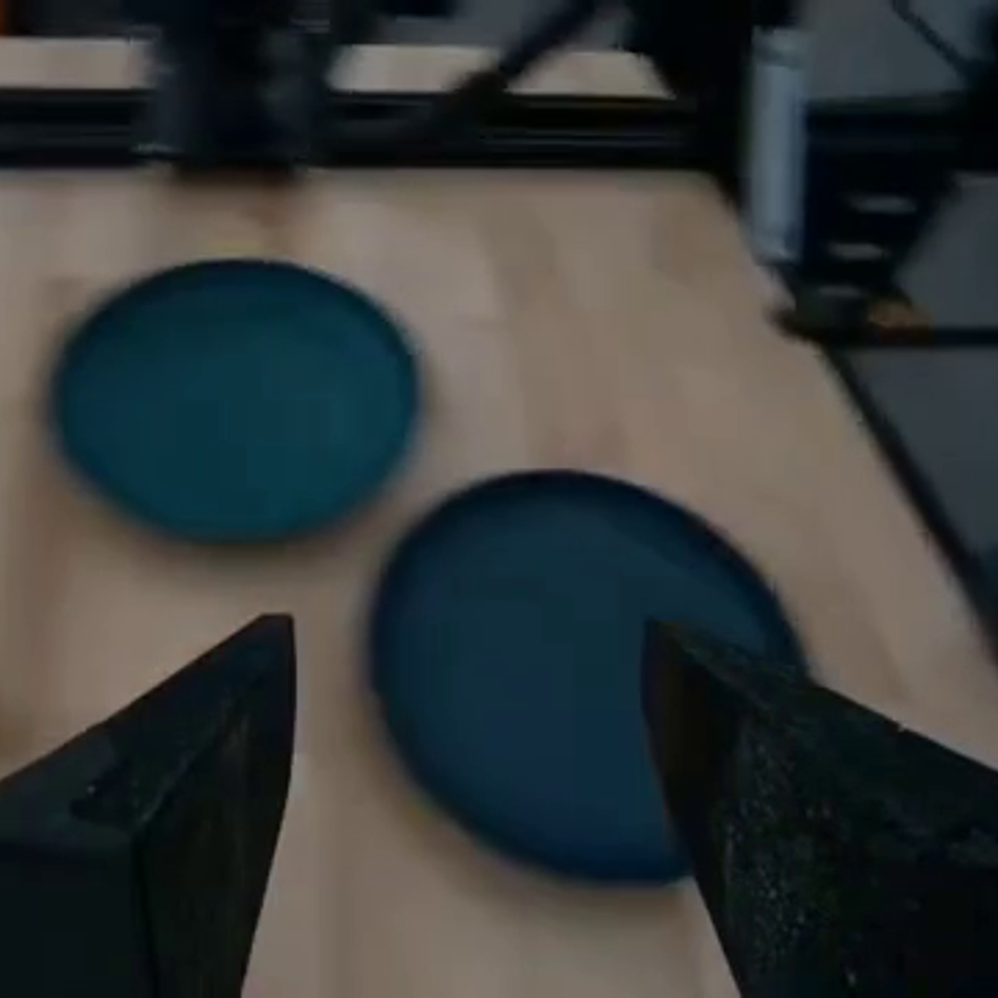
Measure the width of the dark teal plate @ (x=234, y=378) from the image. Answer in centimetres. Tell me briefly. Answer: The span of the dark teal plate @ (x=234, y=378) from edge to edge is 18.7 cm.
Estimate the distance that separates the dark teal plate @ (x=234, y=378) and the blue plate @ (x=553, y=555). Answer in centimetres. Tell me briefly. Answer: distance from the dark teal plate @ (x=234, y=378) to the blue plate @ (x=553, y=555) is roughly 20.0 cm
